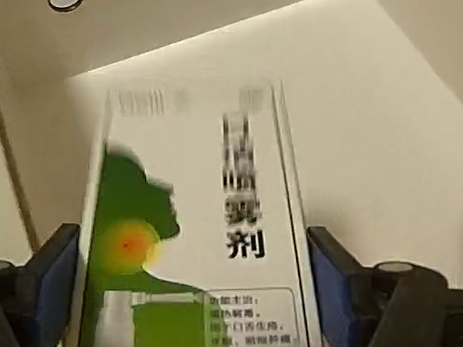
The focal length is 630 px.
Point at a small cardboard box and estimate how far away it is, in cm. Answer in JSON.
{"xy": [195, 292], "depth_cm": 12.3}
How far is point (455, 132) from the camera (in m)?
0.33
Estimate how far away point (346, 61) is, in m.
0.37
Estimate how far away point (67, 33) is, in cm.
34.1
